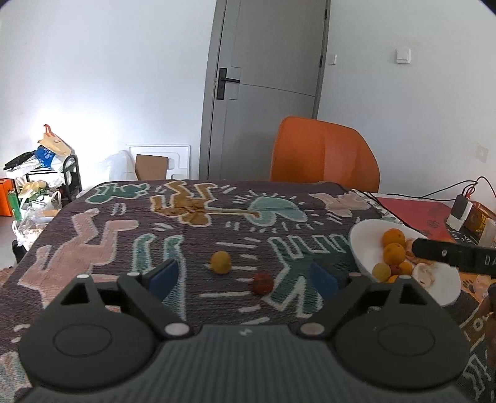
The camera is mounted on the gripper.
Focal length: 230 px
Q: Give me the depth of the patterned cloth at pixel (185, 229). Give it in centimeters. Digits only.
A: 33.2
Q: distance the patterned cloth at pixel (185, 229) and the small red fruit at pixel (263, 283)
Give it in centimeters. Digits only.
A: 15.0
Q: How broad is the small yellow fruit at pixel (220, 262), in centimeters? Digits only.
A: 2.6
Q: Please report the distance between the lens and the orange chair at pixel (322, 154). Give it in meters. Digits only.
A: 0.834
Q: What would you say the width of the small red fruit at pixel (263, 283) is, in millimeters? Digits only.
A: 27
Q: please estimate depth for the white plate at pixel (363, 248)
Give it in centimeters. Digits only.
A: 30.6
